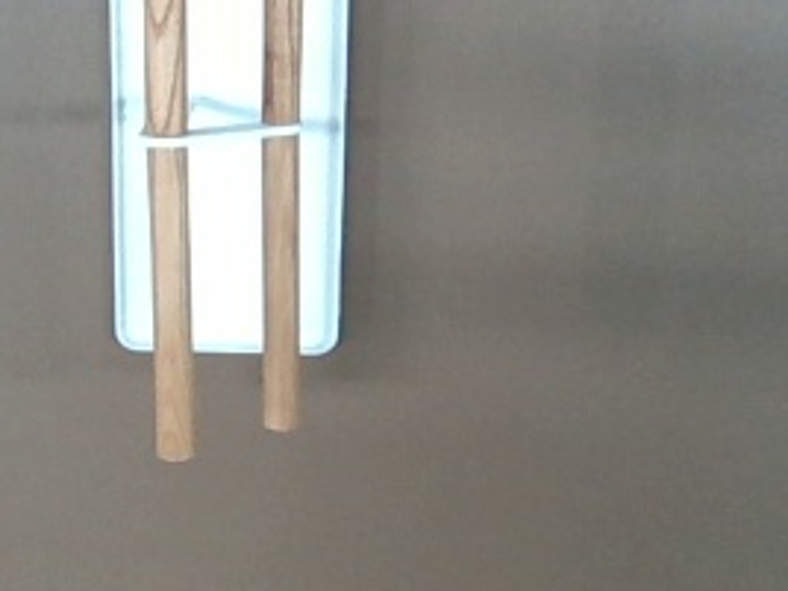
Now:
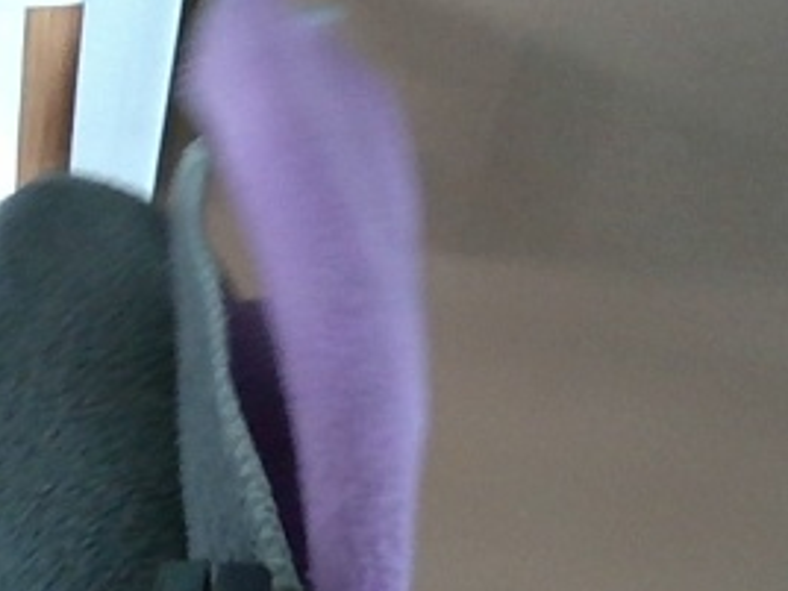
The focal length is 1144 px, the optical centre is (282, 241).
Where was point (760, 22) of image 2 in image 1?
[768, 104]
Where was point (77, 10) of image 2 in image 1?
[297, 138]
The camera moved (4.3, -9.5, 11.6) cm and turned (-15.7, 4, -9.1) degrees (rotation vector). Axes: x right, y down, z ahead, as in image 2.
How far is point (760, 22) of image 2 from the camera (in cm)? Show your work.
Match in image 1: (768, 104)
Lens distortion: small
Corrected for the turn = (768, 104) rotated by (15.7, -4, 9.1) degrees = (745, -145)
Shift in y = -145 − 22 = -167 px
Pixels from centre = -145 − 241 = -386 px
Depth = (focal length × move down − pixels from centre × move ahead) ÷ shift = (1144 × (-9.5) − (-386) × 11.6) ÷ (-167) = (-10868 − (-4477.6)) ÷ (-167) = -6390.4 ÷ (-167) = 38.3 cm
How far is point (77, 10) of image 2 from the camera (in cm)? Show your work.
Match in image 1: (297, 138)
Lens distortion: small
Corrected for the turn = (297, 138) rotated by (15.7, -4, 9.1) degrees = (259, -196)
Shift in y = -196 − 10 = -206 px
Pixels from centre = -196 − 241 = -437 px
Depth = (focal length × move down − pixels from centre × move ahead) ÷ shift = (1144 × (-9.5) − (-437) × 11.6) ÷ (-206) = (-10868 − (-5069.2)) ÷ (-206) = -5798.8 ÷ (-206) = 28.1 cm
